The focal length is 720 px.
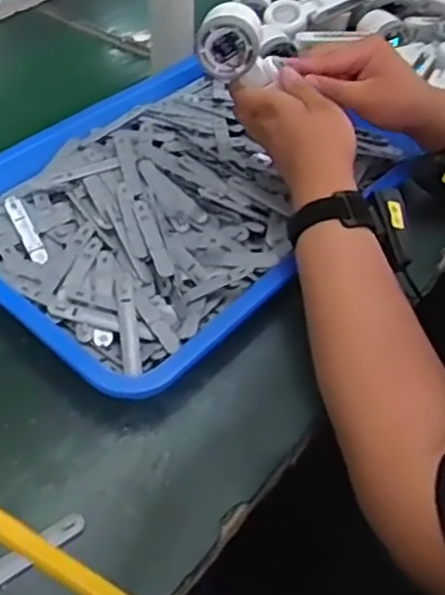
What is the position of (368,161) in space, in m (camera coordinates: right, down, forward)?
(0.160, -0.149, 0.784)

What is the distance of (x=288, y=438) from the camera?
0.577 metres

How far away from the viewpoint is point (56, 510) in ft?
1.689

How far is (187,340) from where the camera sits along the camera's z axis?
23.34 inches

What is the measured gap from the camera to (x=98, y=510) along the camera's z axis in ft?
1.701

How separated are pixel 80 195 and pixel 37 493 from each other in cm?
29.5

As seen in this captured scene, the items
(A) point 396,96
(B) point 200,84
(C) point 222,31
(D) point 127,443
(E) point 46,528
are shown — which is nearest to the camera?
(E) point 46,528

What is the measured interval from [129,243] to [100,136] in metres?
0.181

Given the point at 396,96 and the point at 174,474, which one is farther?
the point at 396,96

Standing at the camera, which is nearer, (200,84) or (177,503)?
(177,503)

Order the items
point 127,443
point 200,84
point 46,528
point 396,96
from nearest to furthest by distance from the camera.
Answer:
point 46,528 → point 127,443 → point 396,96 → point 200,84

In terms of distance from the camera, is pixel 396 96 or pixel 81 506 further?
pixel 396 96

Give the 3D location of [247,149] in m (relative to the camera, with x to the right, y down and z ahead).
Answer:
(0.027, -0.162, 0.775)

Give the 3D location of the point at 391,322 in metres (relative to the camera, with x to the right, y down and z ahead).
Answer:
(0.128, 0.018, 0.560)

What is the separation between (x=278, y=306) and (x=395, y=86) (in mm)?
242

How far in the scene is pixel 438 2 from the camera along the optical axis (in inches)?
38.94

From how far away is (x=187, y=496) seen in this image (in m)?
0.529

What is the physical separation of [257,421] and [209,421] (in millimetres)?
37

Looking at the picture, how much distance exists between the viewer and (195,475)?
53.8 cm

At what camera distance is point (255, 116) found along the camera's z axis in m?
0.661

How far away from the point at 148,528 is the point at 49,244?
0.915 feet

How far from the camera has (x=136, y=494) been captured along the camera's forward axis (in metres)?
0.528

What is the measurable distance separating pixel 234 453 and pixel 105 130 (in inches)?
15.68
